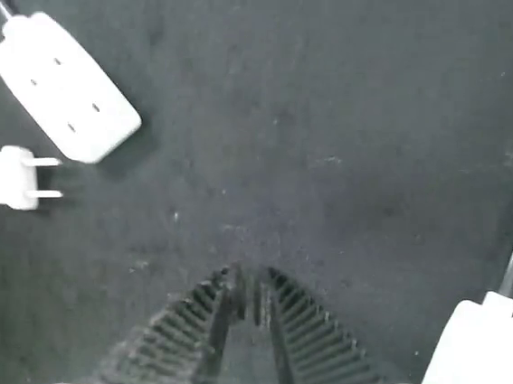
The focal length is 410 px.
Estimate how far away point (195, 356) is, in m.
0.09
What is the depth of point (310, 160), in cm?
17.3
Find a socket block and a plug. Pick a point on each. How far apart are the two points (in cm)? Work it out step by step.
Socket block: at (67, 85), depth ≈ 15.6 cm
Plug: at (14, 178), depth ≈ 16.4 cm
Offset across the image ≈ 4.3 cm
Depth offset = 16.4 − 15.6 = 0.8 cm
Total distance = √(offset across the image² + depth offset²) = √(4.3² + 0.8²) = 4.4 cm
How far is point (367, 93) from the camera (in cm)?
17.0
